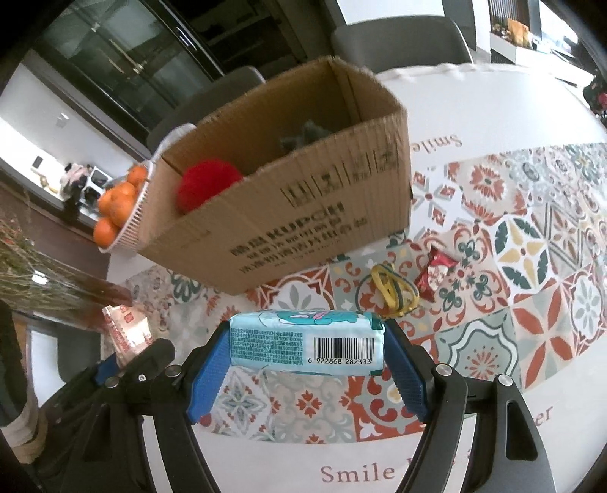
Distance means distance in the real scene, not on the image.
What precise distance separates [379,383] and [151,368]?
199mm

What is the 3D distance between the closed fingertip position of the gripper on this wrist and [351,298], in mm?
122

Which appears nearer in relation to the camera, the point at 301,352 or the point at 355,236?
the point at 301,352

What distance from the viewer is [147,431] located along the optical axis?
0.919 feet

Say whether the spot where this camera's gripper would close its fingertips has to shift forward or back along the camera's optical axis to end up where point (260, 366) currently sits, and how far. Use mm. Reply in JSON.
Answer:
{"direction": "back", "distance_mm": 29}

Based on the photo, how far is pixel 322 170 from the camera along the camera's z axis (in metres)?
0.137

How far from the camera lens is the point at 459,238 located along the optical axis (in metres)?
0.217

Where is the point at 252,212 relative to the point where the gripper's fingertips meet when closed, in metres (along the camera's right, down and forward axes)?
(-0.040, -0.071, 0.029)

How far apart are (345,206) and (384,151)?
0.186 feet

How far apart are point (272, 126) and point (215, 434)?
406 mm

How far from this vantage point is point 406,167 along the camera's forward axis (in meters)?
0.150

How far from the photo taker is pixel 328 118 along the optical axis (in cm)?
24.1

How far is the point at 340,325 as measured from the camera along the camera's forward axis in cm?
9.6

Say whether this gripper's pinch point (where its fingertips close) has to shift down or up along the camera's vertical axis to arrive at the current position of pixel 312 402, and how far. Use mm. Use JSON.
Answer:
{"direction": "down", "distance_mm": 114}

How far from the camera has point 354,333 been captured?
0.094 m

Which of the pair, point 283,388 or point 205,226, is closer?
point 205,226

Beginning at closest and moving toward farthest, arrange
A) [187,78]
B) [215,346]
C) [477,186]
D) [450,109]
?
[215,346], [477,186], [450,109], [187,78]

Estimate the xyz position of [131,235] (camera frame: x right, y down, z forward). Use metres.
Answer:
(-0.386, -0.057, 0.404)

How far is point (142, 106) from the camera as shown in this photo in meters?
0.981

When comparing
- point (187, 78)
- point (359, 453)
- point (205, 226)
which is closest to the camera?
point (205, 226)

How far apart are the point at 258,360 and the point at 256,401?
0.188 m

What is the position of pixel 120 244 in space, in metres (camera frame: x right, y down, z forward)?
(-0.413, -0.038, 0.397)

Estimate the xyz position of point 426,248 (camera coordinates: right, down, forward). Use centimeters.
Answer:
(12.9, -1.4, 22.9)

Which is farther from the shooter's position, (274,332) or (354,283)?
(354,283)

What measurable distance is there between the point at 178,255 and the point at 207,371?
5.21 inches

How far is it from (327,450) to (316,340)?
0.642 feet

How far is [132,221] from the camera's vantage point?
1.273 ft
